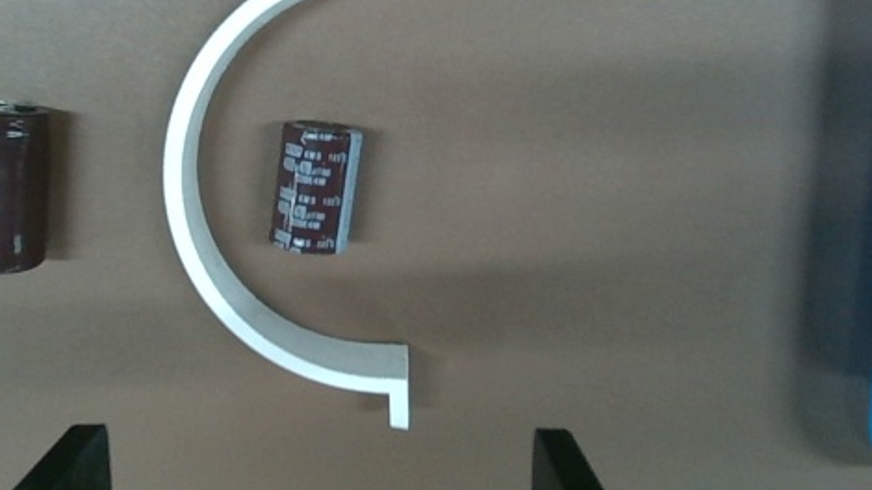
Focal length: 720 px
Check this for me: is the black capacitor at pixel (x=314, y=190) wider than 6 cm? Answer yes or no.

No.

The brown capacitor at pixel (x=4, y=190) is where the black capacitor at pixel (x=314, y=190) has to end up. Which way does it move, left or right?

left

